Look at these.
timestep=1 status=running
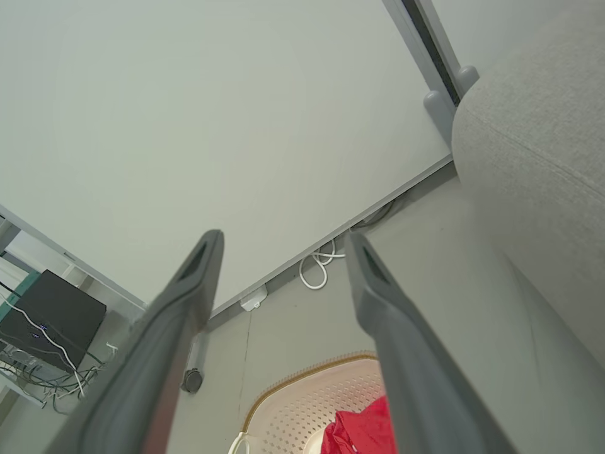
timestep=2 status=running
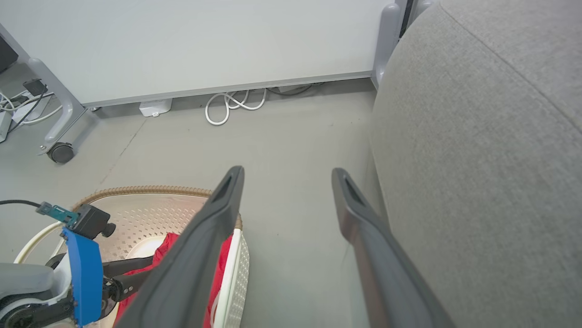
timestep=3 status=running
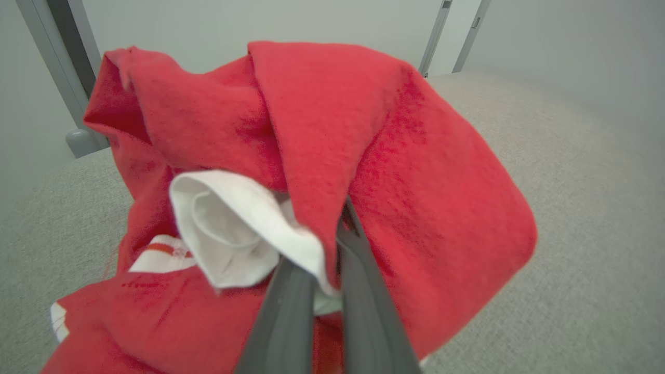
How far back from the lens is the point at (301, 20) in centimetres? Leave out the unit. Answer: 58.5
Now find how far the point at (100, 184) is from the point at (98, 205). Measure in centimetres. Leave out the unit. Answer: 3.5
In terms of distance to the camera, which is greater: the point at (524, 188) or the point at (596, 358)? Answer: point at (524, 188)
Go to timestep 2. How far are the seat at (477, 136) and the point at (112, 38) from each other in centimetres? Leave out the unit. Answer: 75.5
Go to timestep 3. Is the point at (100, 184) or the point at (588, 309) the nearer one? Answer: point at (588, 309)
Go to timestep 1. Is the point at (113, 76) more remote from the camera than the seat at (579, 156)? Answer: yes
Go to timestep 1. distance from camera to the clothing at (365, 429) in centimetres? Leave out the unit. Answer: 43.6
